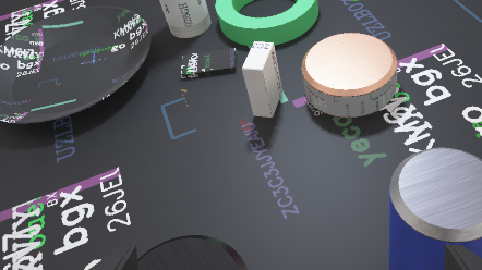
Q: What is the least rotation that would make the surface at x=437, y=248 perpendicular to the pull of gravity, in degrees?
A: 90
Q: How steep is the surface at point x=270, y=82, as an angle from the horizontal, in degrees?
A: 90
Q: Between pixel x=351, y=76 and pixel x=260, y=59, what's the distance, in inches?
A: 3.2
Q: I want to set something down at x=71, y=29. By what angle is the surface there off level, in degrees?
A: 32
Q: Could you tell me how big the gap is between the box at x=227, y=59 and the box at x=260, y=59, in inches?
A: 1.7
